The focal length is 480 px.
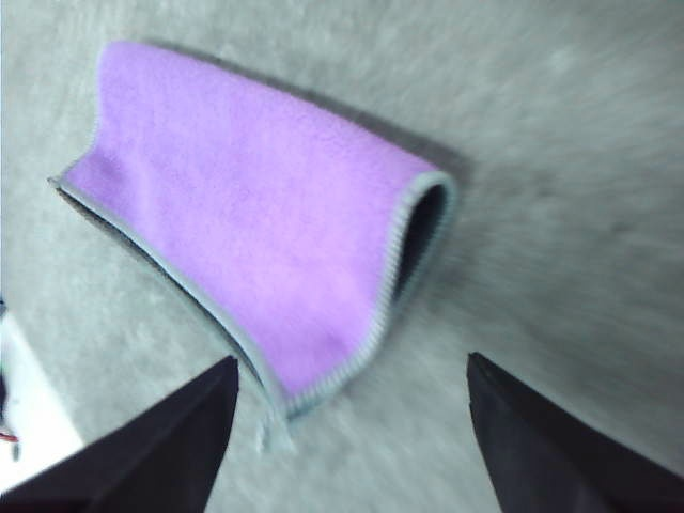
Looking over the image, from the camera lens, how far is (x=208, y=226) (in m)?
0.240

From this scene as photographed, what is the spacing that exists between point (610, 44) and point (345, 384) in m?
0.144

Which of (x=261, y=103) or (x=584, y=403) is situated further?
(x=261, y=103)

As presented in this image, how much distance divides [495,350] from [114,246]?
25.2 centimetres

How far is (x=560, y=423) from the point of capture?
0.088 meters

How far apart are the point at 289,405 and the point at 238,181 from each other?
0.112 metres

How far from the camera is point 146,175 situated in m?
0.277

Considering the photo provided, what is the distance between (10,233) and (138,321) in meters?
0.228

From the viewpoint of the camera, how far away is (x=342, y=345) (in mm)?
179

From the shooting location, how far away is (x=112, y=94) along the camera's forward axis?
0.937 feet

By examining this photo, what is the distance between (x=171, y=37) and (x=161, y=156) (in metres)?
0.076

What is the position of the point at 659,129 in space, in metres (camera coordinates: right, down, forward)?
(0.084, -0.034, 0.132)

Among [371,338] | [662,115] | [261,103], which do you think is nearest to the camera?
[662,115]

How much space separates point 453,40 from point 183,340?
19.4 centimetres

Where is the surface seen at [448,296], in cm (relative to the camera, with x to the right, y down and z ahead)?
(3.3, 1.4, 16.5)

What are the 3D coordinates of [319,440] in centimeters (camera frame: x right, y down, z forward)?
(-1.3, 7.5, 19.5)

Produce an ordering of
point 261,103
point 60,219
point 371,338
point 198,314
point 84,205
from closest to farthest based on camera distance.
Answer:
point 371,338 → point 261,103 → point 198,314 → point 84,205 → point 60,219

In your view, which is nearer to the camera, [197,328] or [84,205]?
[197,328]

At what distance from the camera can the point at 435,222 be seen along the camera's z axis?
0.545 feet

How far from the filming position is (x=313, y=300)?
7.71 inches

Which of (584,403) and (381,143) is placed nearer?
(584,403)

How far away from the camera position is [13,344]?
1.322ft

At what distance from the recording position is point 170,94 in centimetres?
25.9
